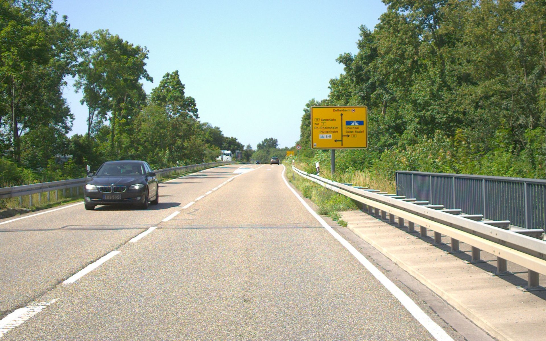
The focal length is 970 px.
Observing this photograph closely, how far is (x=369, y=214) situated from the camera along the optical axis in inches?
921

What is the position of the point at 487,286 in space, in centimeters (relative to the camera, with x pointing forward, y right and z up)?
(1028, 228, -126)

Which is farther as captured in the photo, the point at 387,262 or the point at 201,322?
the point at 387,262

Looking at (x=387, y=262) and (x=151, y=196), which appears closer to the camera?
(x=387, y=262)

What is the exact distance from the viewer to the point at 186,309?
933cm

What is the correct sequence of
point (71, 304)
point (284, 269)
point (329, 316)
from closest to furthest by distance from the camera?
1. point (329, 316)
2. point (71, 304)
3. point (284, 269)

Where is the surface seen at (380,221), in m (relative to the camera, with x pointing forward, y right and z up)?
(20.97, 2.36, -1.16)

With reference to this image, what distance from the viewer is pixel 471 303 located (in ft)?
30.4

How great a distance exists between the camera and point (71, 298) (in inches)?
396

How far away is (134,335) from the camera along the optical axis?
803 cm

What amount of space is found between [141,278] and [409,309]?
3.86 metres

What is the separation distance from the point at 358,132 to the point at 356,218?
115 ft

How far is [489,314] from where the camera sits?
342 inches

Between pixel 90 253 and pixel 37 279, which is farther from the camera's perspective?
pixel 90 253

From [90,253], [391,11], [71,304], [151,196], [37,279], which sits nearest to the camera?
[71,304]

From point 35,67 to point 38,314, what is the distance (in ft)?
147

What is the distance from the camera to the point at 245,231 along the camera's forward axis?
19.3m

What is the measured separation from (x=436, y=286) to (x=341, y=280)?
1.16 meters

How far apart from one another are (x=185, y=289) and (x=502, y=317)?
3670mm

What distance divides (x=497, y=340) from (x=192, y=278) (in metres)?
4.82

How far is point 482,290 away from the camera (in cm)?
996

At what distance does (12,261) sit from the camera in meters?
13.7

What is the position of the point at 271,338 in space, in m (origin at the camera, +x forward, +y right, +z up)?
(7.91, 0.01, -1.38)
